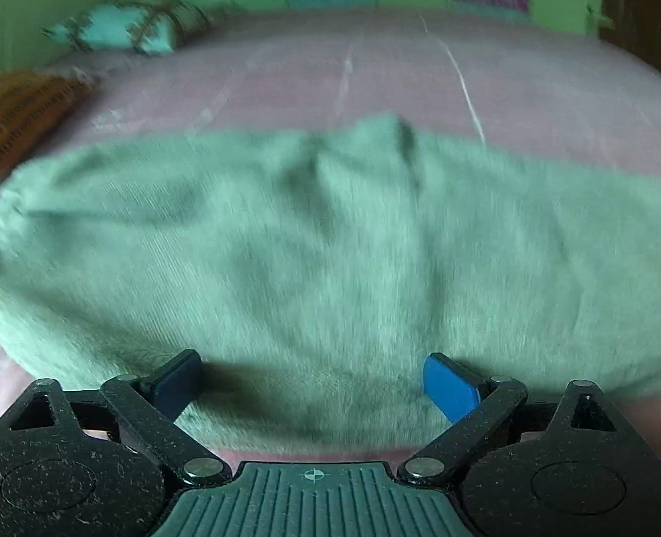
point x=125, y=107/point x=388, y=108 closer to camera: Point x=388, y=108
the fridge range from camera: No fridge in view
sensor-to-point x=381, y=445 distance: 0.138 m
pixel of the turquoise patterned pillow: x=127, y=27
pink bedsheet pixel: x=416, y=65
